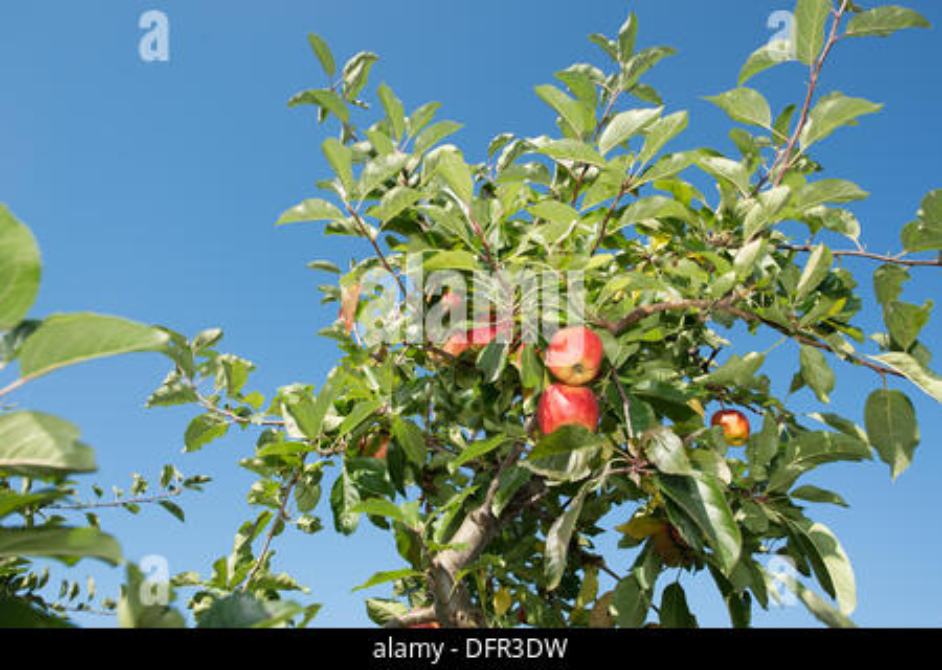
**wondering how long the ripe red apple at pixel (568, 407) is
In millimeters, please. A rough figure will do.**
About 69 mm.

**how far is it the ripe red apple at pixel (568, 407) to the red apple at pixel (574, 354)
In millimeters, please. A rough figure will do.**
About 60 mm.

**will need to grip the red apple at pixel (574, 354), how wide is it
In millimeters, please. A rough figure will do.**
About 66 mm.

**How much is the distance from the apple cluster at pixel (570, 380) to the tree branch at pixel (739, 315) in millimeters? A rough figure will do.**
About 203 mm.

